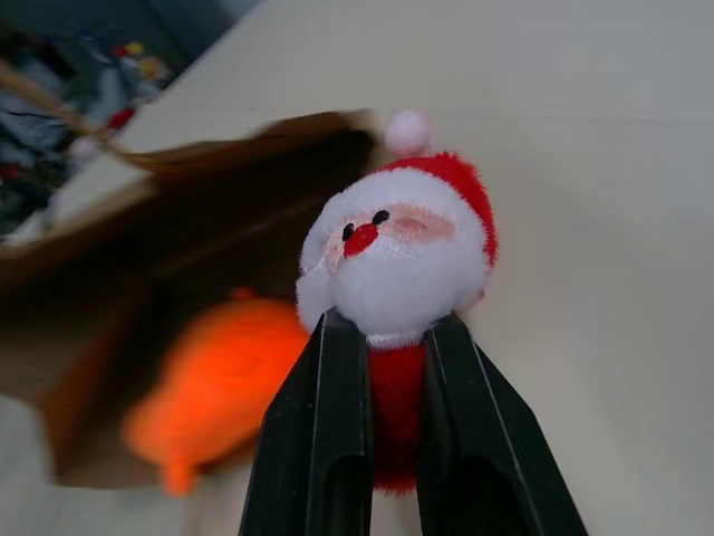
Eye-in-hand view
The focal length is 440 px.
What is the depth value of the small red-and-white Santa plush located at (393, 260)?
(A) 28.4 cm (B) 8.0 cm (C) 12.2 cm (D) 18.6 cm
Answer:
(B)
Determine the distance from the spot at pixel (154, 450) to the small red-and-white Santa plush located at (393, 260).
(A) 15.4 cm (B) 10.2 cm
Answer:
(A)
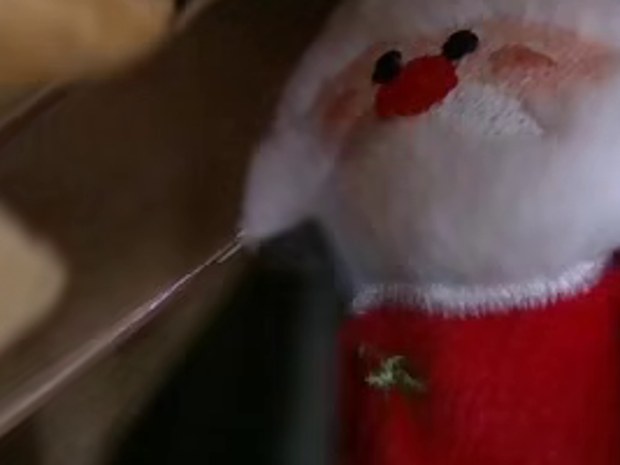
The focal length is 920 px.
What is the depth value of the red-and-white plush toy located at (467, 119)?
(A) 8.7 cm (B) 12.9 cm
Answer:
(A)
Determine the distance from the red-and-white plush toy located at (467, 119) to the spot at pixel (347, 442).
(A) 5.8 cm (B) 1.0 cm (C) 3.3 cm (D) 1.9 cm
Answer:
(C)
